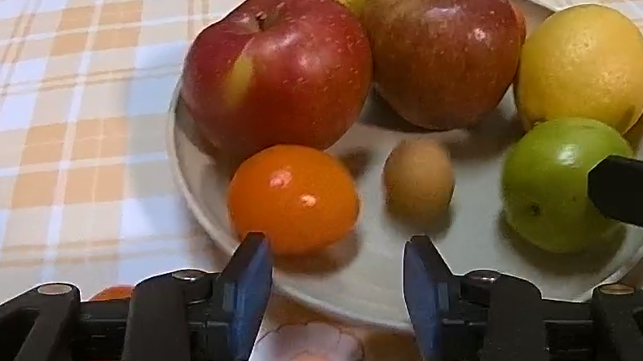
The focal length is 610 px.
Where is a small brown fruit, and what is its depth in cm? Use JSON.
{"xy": [417, 179], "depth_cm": 20.4}
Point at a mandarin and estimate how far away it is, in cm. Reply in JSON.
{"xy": [292, 196], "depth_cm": 18.9}
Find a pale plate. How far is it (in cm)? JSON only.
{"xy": [466, 253], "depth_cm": 20.6}
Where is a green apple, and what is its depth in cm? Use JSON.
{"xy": [550, 188], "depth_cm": 18.4}
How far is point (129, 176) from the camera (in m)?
0.24
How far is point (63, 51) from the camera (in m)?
0.30
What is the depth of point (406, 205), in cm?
20.8
